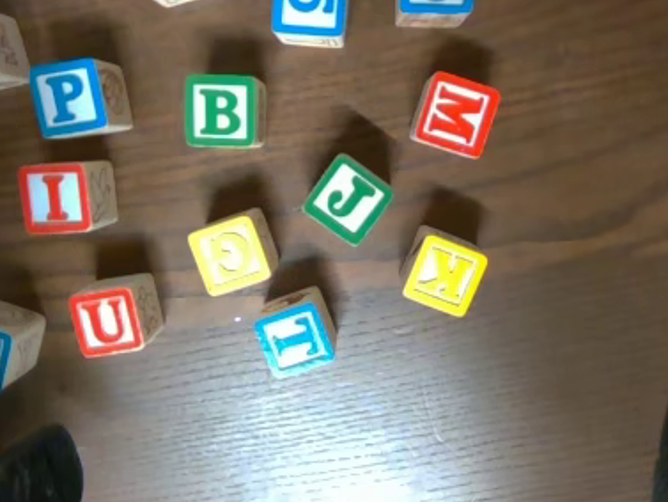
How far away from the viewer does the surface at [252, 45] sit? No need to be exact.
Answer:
271mm
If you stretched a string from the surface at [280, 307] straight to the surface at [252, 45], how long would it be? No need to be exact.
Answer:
124mm
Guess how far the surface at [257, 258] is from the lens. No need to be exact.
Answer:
259mm
